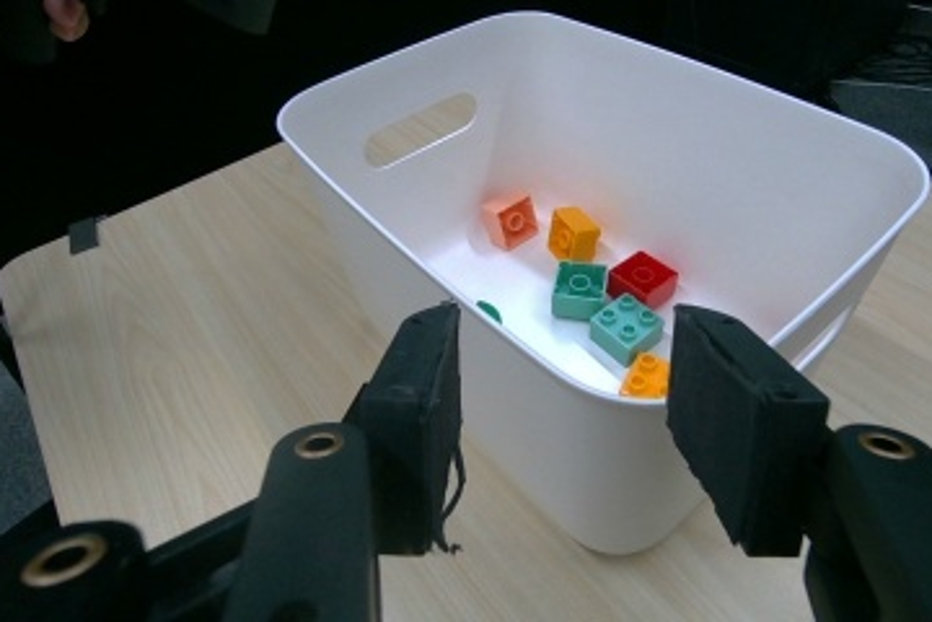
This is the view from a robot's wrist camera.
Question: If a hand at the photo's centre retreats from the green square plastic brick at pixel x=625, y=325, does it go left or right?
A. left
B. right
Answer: A

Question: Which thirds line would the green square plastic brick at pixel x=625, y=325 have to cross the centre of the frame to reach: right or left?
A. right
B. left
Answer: B

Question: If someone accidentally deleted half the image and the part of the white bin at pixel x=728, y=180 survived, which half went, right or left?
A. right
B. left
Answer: B

